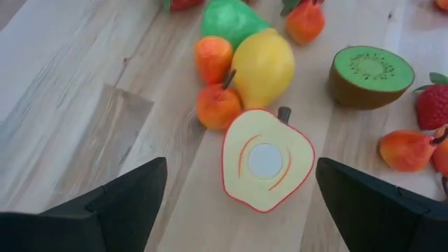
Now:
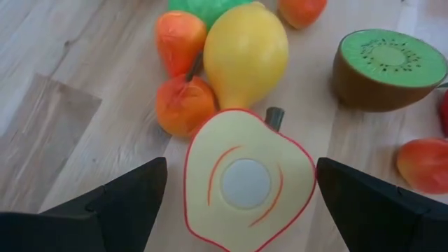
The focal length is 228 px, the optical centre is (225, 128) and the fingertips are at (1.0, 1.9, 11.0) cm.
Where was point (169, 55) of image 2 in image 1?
[206, 69]
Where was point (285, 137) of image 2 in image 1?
[292, 128]
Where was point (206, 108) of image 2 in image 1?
[235, 108]
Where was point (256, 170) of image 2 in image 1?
[272, 151]
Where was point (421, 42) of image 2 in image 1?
[396, 56]
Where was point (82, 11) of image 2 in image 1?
[134, 34]
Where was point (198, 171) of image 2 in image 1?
[231, 152]
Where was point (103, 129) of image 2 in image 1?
[156, 124]
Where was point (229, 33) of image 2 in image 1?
[250, 54]
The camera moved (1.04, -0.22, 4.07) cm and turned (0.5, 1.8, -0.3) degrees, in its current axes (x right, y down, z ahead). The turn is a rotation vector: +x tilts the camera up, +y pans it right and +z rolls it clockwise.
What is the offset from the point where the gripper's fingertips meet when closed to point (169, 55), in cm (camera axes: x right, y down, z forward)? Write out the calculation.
In image 1: (206, 69)
Lens distortion: small
Corrected for the turn = (206, 69) rotated by (-0.5, -1.8, 0.3) degrees = (199, 71)
Disparity in x = 199 − 169 = 30 px
Pixels from centre = 199 − 225 = -26 px
Depth = (focal length × move right − pixels from centre × move ahead) ÷ disparity = (228 × 1.04 − (-26) × 4.07) ÷ 30 = (237.12 − (-105.82)) ÷ 30 = 342.94 ÷ 30 = 11.4 cm
Right of the camera = (x − centre x) × depth ÷ focal length = (169 − 225) × 11.4 ÷ 228 = -2.8 cm
Down from the camera = (y − centre y) × depth ÷ focal length = (55 − 128) × 11.4 ÷ 228 = -3.7 cm
Offset = (right, down, depth) − fingertips = (-2.8, -3.7, 11.4) − (1.0, 1.9, 11.0) = (-3.8, -5.6, 0.4) cm
If I closed now, would that point be between the fingertips? no
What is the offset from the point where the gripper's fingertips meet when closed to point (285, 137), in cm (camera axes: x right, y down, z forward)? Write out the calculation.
In image 1: (292, 128)
Lens distortion: small
Corrected for the turn = (292, 128) rotated by (-0.5, -1.8, 0.3) degrees = (284, 130)
Disparity in y = 130 − 137 = -7 px, too small to triangulate
Estimated depth ≈ 9.5 cm
Right of the camera = (x − centre x) × depth ÷ focal length = (285 − 225) × 9.5 ÷ 228 = 2.5 cm
Down from the camera = (y − centre y) × depth ÷ focal length = (137 − 128) × 9.5 ÷ 228 = 0.4 cm
Offset = (right, down, depth) − fingertips = (2.5, 0.4, 9.5) − (1.0, 1.9, 11.0) = (1.5, -1.5, -1.5) cm
If I closed now, would that point be between the fingertips? no
